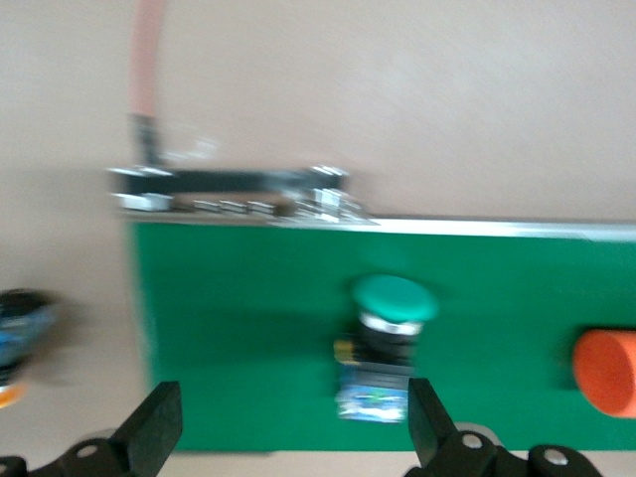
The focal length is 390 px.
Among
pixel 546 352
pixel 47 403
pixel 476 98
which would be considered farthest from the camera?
pixel 47 403

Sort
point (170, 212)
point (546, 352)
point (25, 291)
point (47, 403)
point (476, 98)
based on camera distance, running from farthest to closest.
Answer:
1. point (47, 403)
2. point (25, 291)
3. point (476, 98)
4. point (546, 352)
5. point (170, 212)

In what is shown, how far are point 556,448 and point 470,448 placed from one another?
2.1cm

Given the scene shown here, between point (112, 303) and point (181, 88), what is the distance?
0.166 m

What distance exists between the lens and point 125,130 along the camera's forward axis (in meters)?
0.252

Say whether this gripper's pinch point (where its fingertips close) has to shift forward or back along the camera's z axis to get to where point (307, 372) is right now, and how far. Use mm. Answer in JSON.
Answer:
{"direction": "forward", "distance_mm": 67}

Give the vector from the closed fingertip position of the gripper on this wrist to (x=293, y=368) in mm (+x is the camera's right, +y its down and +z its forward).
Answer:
(-6, 13, 66)

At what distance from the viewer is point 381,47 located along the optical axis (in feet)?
0.793

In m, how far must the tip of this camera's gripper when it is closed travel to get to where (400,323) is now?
0.071

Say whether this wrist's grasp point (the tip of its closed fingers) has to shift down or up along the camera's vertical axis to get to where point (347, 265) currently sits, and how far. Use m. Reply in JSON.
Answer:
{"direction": "up", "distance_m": 0.050}

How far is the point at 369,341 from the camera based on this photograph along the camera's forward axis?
217 mm

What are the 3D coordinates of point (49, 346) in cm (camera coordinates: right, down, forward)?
(-21.3, 8.1, 29.9)

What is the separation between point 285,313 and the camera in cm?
22.0

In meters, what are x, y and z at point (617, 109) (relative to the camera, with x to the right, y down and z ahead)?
(0.200, -0.090, 0.257)

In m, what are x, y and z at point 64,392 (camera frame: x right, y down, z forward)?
(-0.210, 0.122, 0.312)

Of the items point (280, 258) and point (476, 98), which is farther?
point (476, 98)

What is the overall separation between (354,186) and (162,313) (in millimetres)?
147

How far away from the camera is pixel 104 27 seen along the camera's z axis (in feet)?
0.766

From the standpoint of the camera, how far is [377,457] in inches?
13.63

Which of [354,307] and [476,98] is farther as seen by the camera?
[476,98]

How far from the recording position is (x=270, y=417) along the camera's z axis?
0.785 feet

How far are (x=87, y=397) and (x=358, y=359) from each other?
0.242 metres

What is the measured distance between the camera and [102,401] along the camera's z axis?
31.6 cm

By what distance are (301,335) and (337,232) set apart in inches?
2.57

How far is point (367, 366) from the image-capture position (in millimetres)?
215

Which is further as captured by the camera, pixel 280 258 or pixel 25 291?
pixel 25 291

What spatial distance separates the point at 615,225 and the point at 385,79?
202mm
